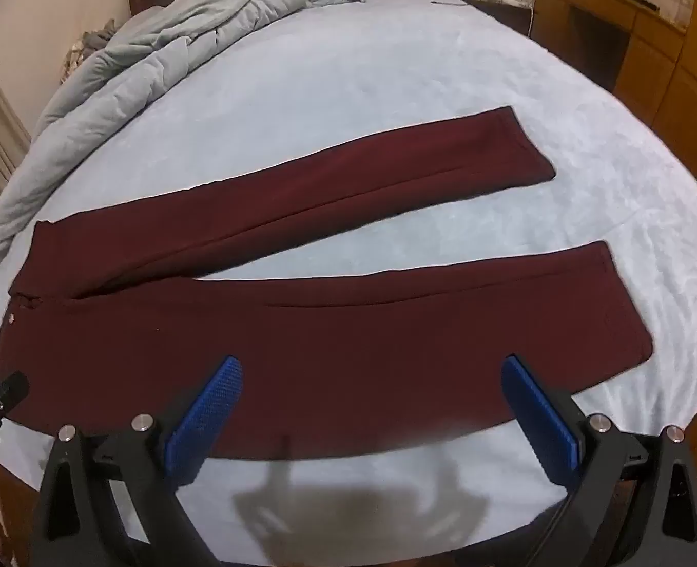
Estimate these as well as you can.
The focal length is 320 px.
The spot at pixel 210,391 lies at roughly 9.3 cm from the camera.
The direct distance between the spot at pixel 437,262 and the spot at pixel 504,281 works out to 6.6 cm.
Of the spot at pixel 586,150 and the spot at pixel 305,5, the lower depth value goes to the spot at pixel 586,150.
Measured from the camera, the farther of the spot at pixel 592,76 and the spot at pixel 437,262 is the spot at pixel 592,76.
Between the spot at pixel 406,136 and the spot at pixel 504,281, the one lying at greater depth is the spot at pixel 406,136.
